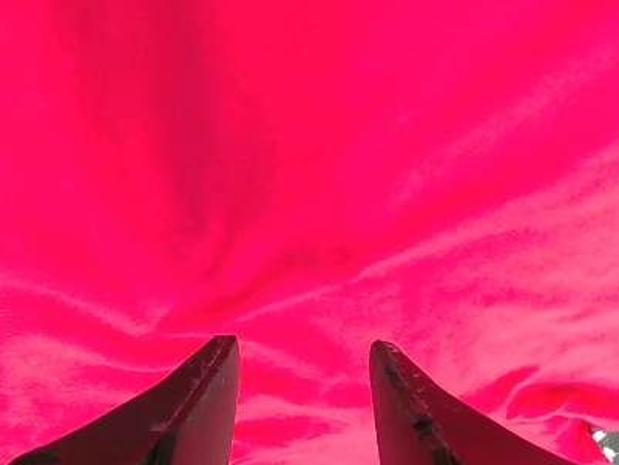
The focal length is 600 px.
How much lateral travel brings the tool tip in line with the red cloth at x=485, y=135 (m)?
0.044 metres to the right

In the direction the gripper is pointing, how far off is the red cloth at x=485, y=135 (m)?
0.037 metres

